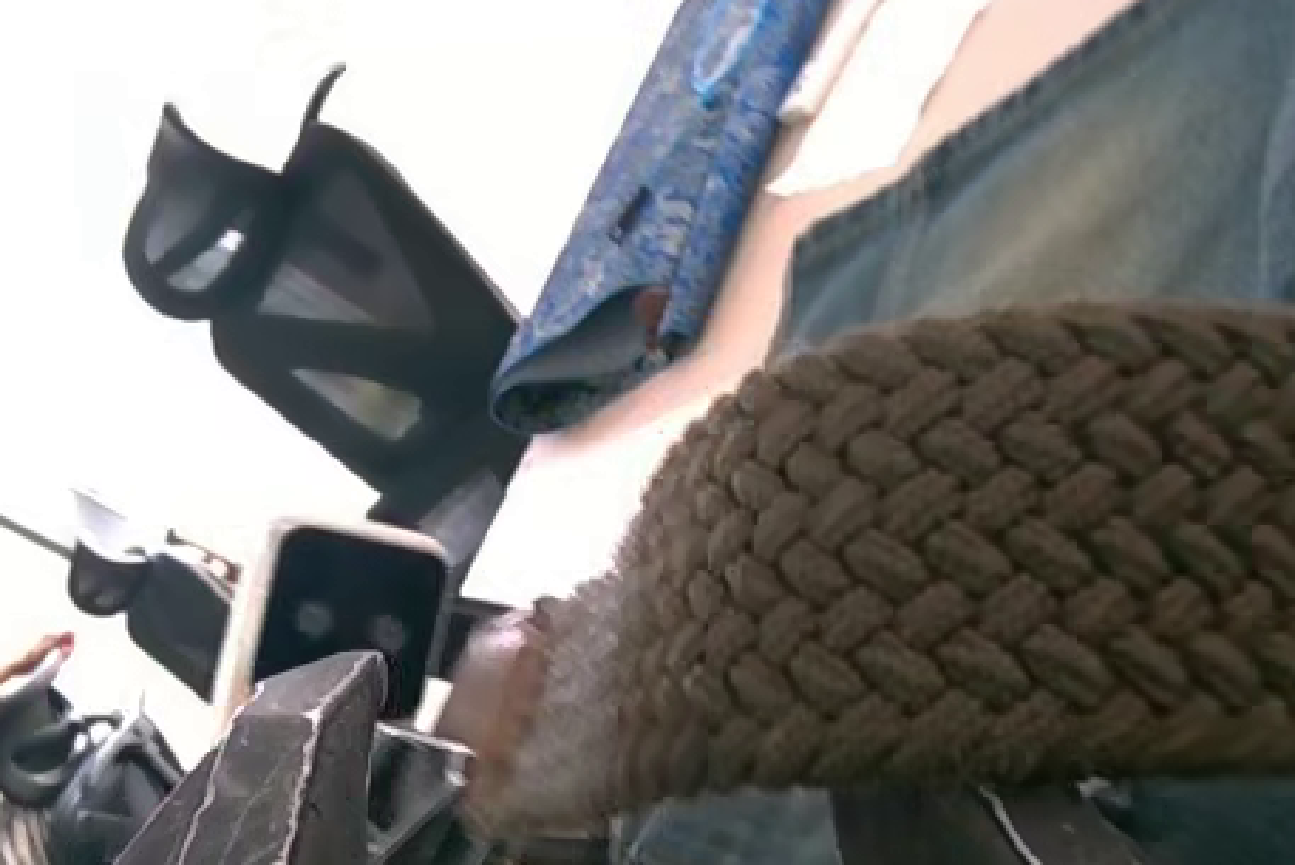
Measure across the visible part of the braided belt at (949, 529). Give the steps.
Actual size ≈ 3.1 cm
Edge pixels: (934, 319), (967, 780)
Apparent size = √((967 - 934)² + (780 - 319)²) = 462 px
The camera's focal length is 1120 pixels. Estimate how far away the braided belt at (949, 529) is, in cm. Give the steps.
Distance from the camera = focal length × actual size / apparent size = 1120 × 3.1 / 462 = 7.5 cm
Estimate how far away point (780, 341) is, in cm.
45.7
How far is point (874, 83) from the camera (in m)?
0.524
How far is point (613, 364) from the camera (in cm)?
64.1
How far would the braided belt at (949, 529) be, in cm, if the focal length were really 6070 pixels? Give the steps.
Distance from the camera = focal length × actual size / apparent size = 6070 × 3.1 / 462 = 40.7 cm
